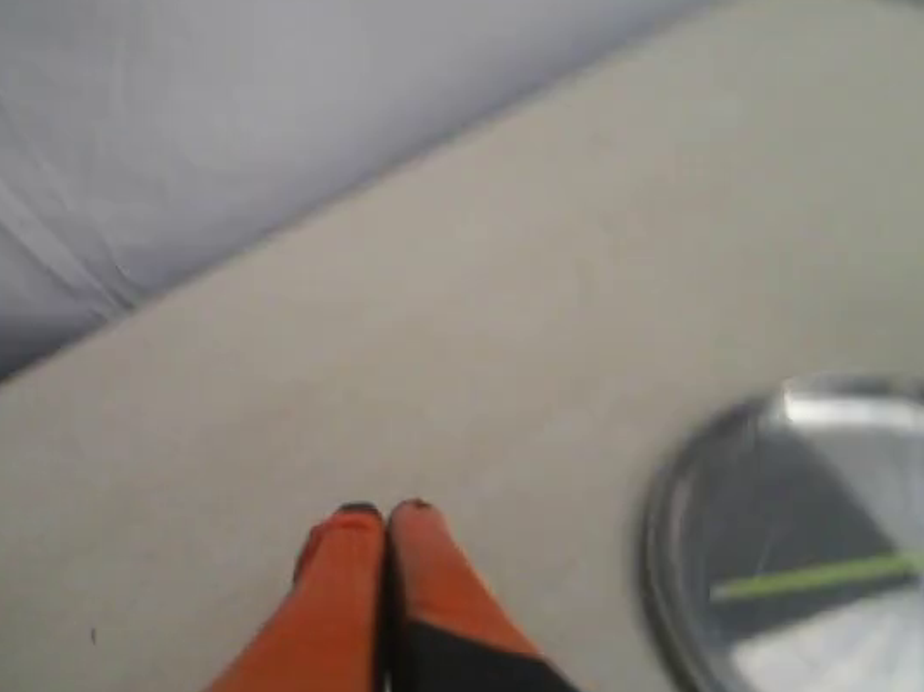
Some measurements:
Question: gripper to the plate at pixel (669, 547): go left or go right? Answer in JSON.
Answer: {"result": "right"}

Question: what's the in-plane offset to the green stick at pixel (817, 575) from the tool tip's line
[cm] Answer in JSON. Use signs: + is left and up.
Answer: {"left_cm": -21.9, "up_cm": -19.0}

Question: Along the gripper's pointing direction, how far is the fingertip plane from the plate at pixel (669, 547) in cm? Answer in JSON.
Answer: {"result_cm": 27.9}

